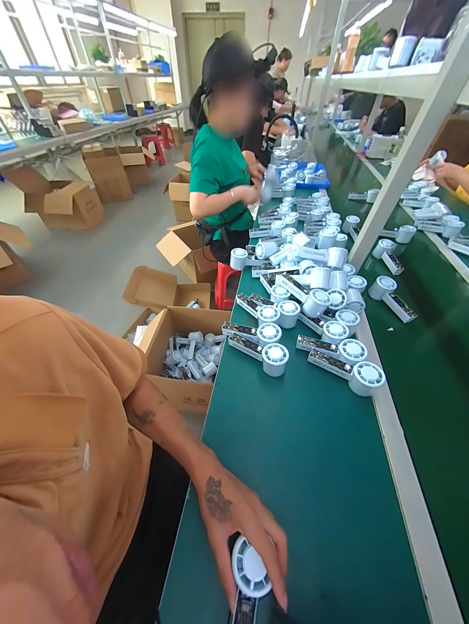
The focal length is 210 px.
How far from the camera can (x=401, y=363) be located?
90.6cm

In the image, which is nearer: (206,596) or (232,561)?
(232,561)

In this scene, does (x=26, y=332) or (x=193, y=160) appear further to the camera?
(x=193, y=160)

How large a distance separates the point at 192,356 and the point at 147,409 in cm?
67.7

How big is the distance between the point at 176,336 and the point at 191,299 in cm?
64.2

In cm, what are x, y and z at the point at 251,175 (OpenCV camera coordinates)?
(9.2, -74.5, 115.2)

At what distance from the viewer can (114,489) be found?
0.330 metres

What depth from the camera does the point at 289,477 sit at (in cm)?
47.8

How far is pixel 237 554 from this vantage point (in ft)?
0.867

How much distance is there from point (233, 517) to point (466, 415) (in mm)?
859

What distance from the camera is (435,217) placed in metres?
1.037

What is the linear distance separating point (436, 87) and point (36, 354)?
78.1 cm

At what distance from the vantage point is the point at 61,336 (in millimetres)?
202

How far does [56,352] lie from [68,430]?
0.070 metres

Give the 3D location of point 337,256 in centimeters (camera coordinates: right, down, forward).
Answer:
(31.6, -17.0, 64.7)

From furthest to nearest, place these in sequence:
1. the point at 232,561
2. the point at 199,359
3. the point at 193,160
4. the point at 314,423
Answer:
1. the point at 199,359
2. the point at 193,160
3. the point at 314,423
4. the point at 232,561

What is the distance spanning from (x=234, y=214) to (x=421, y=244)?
4.322 ft

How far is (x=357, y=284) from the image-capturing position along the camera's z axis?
24.86 inches

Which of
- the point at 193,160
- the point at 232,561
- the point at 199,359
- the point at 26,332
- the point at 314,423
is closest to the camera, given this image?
the point at 26,332

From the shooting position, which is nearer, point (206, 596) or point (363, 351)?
point (206, 596)

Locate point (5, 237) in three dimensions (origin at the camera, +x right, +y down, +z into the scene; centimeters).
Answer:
(-190.9, -62.3, 176.6)

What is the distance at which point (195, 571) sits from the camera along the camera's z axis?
0.353 m

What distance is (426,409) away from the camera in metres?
0.774
